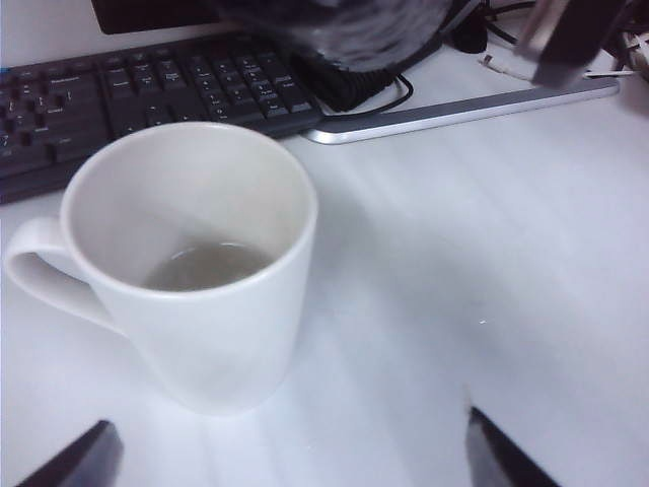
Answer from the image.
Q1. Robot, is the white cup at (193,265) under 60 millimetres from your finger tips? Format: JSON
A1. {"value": false}

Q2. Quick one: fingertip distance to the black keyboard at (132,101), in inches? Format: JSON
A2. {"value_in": 12.0}

